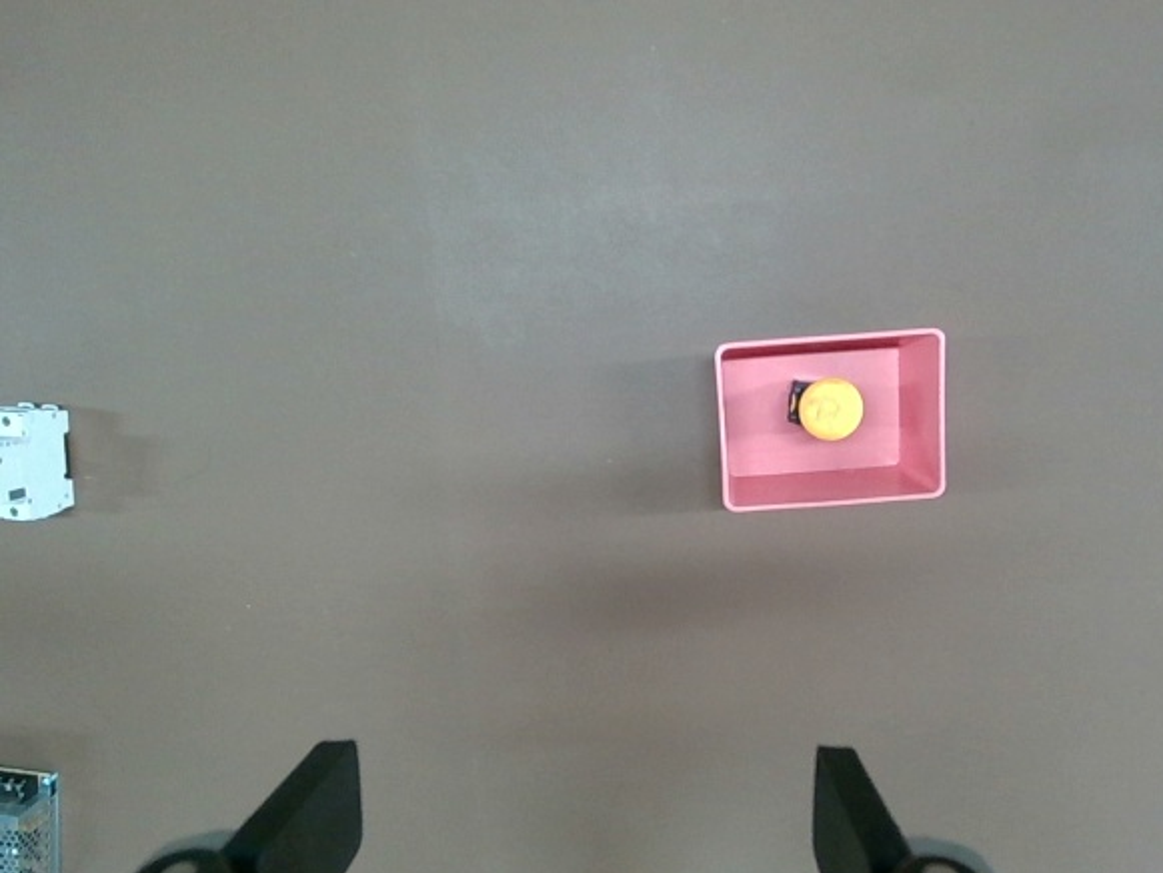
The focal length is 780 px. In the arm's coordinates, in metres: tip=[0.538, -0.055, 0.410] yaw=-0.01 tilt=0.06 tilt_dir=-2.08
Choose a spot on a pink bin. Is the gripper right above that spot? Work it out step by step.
Pink bin: at (775, 465)
Going straight down, the gripper lands at: (641, 470)
Gap right in the picture ≈ 0.099 m
Gap up in the picture ≈ 0.003 m
Picture right, in the arm's axes = (cos(yaw), sin(yaw)) = (cos(-0.01), sin(-0.01)) = (1.000, -0.010)
Picture up, in the arm's axes = (-sin(yaw), cos(yaw)) = (0.010, 1.000)
Move = gap right × picture right + gap up × picture up = 0.099 × (1.000, -0.010) + 0.003 × (0.010, 1.000) = (0.099, 0.002) m
New position = tip + move = (0.538, -0.055) + (0.099, 0.002) = (0.637, -0.053) m
Length of the move = √(0.099² + 0.002²) = 0.099 m
Lined up (within 0.02 m)? 0.099 ≥ 0.02, so no
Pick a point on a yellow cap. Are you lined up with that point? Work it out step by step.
Yellow cap: at (829, 401)
Going straight down, the gripper lands at: (641, 470)
Gap right in the picture ≈ 0.119 m
Gap up in the picture ≈ 0.055 m
Picture right, in the arm's axes = (cos(yaw), sin(yaw)) = (cos(-0.01), sin(-0.01)) = (1.000, -0.010)
Picture up, in the arm's axes = (-sin(yaw), cos(yaw)) = (0.010, 1.000)
Move = gap right × picture right + gap up × picture up = 0.119 × (1.000, -0.010) + 0.055 × (0.010, 1.000) = (0.120, 0.054) m
New position = tip + move = (0.538, -0.055) + (0.120, 0.054) = (0.658, -0.001) m
Length of the move = √(0.120² + 0.054²) = 0.132 m
Lined up (within 0.02 m)? 0.132 ≥ 0.02, so no
